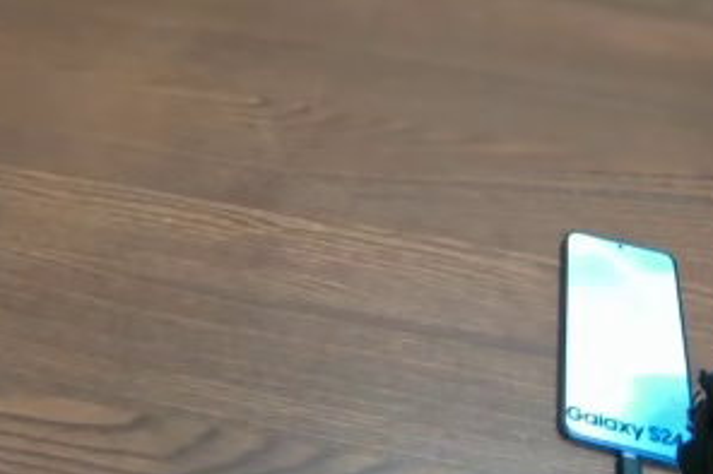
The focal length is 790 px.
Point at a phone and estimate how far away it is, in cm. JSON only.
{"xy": [627, 390], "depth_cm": 45.1}
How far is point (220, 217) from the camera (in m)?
0.528
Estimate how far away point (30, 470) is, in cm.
38.8
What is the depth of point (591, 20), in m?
0.783
